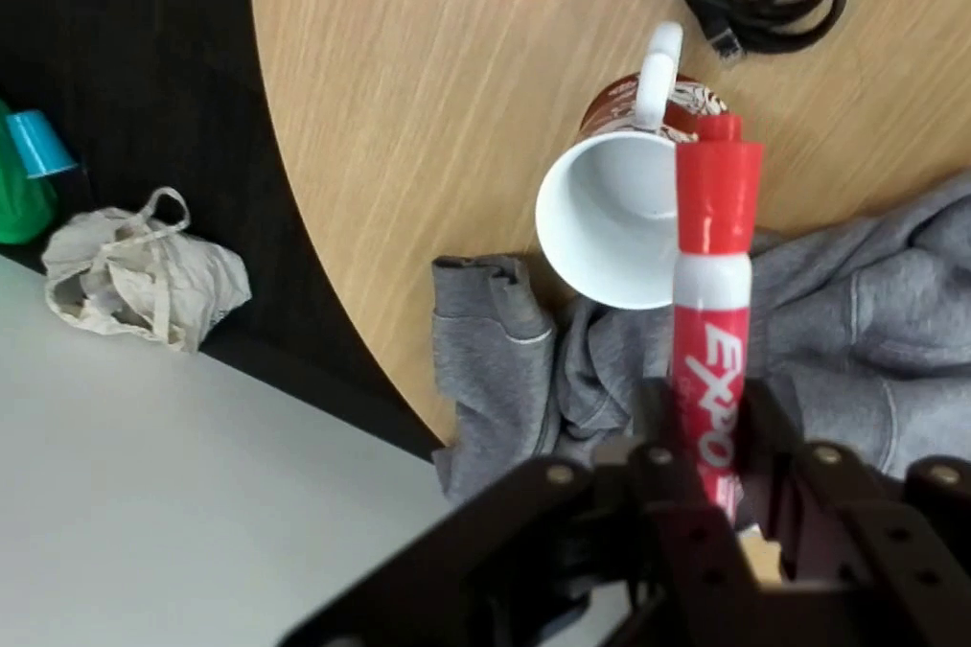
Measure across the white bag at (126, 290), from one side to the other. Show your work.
Actual size ≈ 30.1 cm
Opposite edges: (85, 330), (186, 233)
Size in the image = √((186 - 85)² + (330 - 233)²) = 140 px
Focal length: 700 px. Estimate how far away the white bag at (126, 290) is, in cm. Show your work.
Depth = focal length × actual size / size in the image = 700 × 30.1 / 140 = 150.5 cm
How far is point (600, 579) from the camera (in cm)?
12.4
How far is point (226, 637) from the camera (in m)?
1.24
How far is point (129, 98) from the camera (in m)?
1.29
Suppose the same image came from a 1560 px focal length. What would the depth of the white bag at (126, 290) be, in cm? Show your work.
Depth = focal length × actual size / size in the image = 1560 × 30.1 / 140 = 335.4 cm
